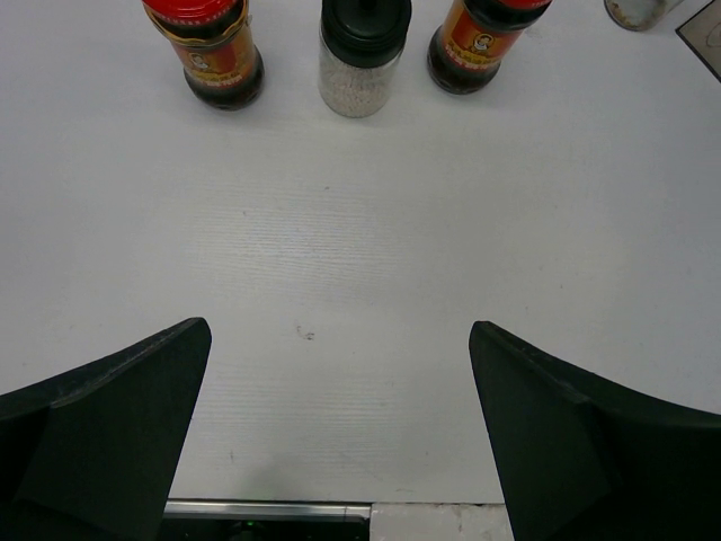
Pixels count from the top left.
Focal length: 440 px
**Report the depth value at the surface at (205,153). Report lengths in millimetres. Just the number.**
378

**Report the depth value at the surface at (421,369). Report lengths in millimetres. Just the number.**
380

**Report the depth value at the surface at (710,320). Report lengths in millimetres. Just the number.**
408

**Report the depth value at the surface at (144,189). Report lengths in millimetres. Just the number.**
371

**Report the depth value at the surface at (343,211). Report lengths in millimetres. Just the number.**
385

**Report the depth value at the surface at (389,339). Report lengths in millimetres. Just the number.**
380

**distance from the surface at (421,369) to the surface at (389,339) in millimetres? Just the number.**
38

